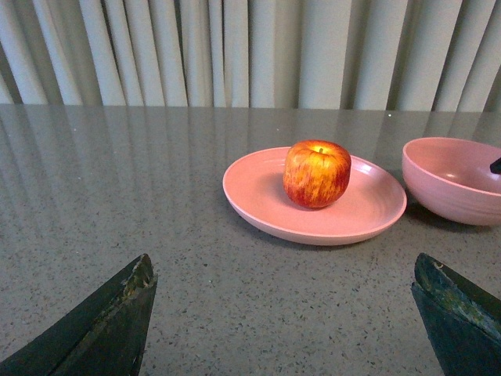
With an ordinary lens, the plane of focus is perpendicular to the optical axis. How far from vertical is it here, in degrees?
28
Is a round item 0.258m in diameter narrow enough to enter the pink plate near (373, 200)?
No
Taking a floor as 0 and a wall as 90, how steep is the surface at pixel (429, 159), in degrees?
66
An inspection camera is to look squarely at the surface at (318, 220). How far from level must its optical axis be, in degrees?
88
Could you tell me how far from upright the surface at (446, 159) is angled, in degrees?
21
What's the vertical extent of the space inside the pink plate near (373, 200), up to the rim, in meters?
0.024
